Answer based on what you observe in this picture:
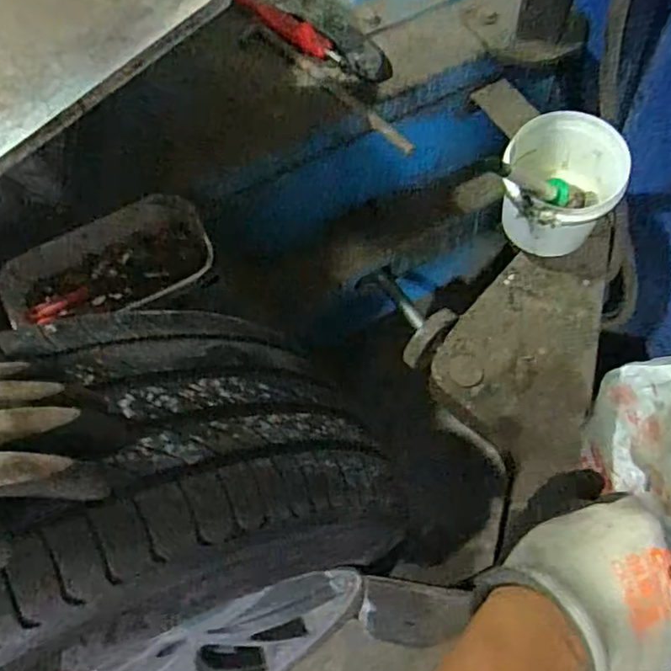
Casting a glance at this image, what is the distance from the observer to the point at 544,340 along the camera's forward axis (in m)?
0.729

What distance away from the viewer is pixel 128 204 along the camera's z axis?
609 mm

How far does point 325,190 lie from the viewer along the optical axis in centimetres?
72.1

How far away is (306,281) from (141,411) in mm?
394

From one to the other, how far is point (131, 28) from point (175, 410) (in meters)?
0.281

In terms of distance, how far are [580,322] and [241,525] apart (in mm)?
510

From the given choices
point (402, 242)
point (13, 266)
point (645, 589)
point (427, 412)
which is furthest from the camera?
point (427, 412)

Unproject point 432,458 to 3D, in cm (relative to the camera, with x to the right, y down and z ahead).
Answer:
(15.6, 19.8, 98.9)

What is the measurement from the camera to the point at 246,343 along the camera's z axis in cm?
52.8

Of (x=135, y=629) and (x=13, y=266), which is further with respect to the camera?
(x=13, y=266)

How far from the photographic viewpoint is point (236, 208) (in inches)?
26.93

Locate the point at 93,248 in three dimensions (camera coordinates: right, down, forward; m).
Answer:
(-0.237, -0.085, 0.611)

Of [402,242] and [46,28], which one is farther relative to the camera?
[402,242]

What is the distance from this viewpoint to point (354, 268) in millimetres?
795

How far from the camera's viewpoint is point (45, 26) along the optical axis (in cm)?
47.2

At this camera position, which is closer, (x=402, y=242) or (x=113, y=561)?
(x=113, y=561)

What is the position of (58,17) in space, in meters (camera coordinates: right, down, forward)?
(-0.211, -0.243, 0.476)

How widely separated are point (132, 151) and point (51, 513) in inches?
15.55

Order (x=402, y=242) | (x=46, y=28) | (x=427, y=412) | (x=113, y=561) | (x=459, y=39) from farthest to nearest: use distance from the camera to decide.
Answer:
(x=427, y=412) > (x=402, y=242) > (x=459, y=39) > (x=46, y=28) > (x=113, y=561)

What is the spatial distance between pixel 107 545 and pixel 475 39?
62.2 cm

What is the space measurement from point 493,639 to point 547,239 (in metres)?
0.521

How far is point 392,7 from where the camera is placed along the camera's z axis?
70.6 centimetres

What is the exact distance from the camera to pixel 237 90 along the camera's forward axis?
670mm
